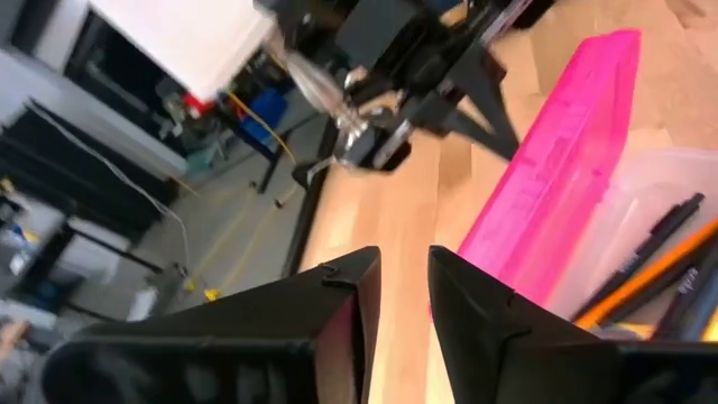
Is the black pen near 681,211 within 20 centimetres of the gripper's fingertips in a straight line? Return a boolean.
false
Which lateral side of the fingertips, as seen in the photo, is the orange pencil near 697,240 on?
right
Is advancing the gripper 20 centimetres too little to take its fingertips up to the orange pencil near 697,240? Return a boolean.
false
